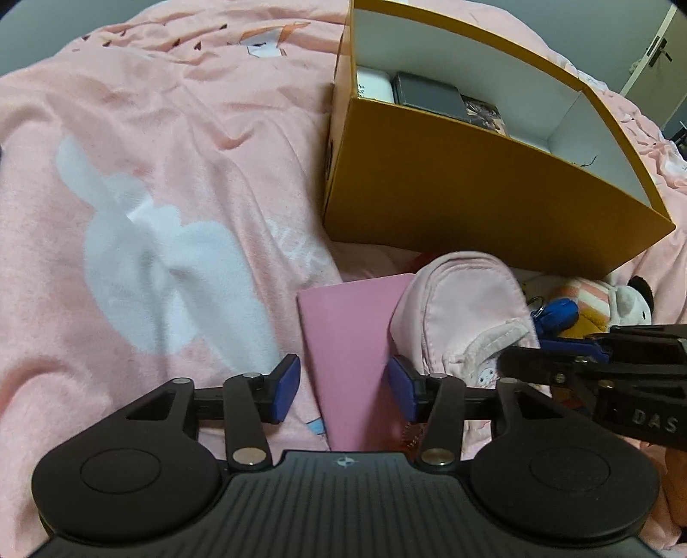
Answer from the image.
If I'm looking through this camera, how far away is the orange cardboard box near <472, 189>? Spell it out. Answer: seventeen centimetres
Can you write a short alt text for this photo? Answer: A black gripper reaches toward a flat pink item and a small pale pink bag, with an open box behind them.
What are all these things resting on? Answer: They are resting on rumpled pink fabric with pale printed shapes, which looks like bedding.
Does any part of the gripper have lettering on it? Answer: Yes, on the right side.
